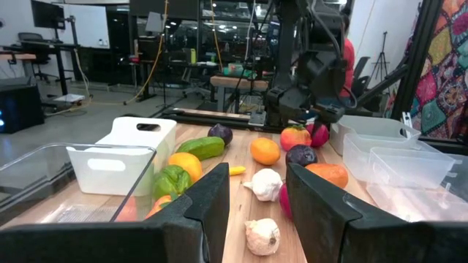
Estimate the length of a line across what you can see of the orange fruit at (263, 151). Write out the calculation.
Actual size ≈ 6.5 cm
Endpoints: (251, 151), (280, 151)
Apparent size = 280 − 251 = 29 px
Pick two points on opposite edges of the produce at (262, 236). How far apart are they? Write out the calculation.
Actual size ≈ 4.2 cm
Endpoints: (246, 238), (279, 236)
Apparent size = √((279 − 246)² + (238 − 236)²) = 33 px
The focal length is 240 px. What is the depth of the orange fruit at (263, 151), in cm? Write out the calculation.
Depth = focal length × actual size / apparent size = 240 × 6.5 / 29 = 53.8 cm
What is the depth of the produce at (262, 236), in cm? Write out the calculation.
Depth = focal length × actual size / apparent size = 240 × 4.2 / 33 = 30.5 cm
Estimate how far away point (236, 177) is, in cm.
48.4
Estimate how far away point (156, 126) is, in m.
0.556
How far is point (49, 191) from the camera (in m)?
0.376
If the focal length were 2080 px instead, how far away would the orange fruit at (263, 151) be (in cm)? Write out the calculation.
Depth = focal length × actual size / apparent size = 2080 × 6.5 / 29 = 466.2 cm
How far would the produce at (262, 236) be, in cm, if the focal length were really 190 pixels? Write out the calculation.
Depth = focal length × actual size / apparent size = 190 × 4.2 / 33 = 24.2 cm
